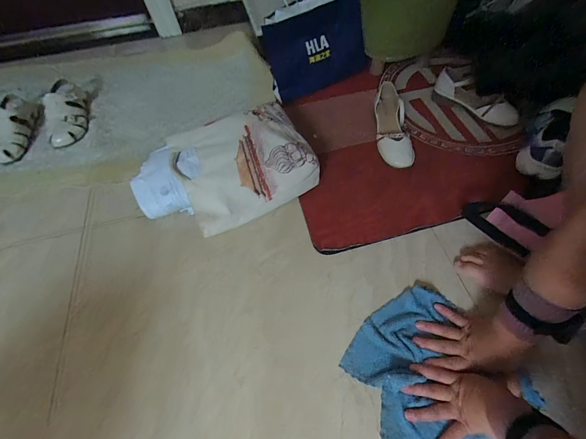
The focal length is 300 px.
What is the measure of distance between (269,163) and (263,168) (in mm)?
18

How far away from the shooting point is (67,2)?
3.827 feet

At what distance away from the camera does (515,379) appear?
471 millimetres

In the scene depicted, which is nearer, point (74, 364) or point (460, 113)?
point (74, 364)

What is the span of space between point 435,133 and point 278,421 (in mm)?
753

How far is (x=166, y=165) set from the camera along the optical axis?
0.680 m

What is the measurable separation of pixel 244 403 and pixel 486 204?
63.5 cm

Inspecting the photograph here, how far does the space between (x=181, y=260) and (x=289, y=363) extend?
317 mm

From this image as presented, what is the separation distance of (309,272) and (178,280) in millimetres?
281

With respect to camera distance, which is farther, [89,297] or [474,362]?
[89,297]

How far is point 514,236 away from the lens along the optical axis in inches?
21.94

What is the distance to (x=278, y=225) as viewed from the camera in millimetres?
684

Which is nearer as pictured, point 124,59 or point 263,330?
point 263,330

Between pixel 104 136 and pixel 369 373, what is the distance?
918 millimetres

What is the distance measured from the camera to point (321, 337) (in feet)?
1.854

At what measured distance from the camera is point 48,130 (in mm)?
857

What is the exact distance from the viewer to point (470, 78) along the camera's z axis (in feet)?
2.544

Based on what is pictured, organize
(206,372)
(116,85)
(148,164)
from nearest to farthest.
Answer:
(206,372), (148,164), (116,85)

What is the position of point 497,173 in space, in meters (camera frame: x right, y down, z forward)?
(0.498, -0.111, 0.686)

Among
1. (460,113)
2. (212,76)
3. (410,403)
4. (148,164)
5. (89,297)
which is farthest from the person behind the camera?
(212,76)

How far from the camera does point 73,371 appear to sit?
572 millimetres

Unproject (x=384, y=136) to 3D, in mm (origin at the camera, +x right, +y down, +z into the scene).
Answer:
(233, -211, 731)

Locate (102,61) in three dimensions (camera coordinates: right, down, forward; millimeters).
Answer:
(-686, -578, 1106)
